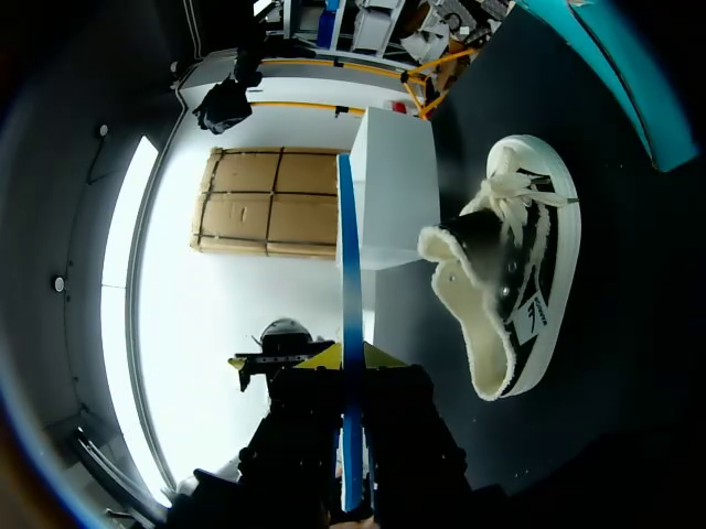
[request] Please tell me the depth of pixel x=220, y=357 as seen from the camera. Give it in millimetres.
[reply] 1386 mm
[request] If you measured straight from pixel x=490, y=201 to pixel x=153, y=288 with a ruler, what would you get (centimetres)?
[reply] 211.6 cm
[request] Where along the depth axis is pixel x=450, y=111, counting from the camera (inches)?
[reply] 13.2 in
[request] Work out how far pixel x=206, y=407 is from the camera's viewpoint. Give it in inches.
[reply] 50.9 in
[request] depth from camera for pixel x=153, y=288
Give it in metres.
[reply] 1.361 m
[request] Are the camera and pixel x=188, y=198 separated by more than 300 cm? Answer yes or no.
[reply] No
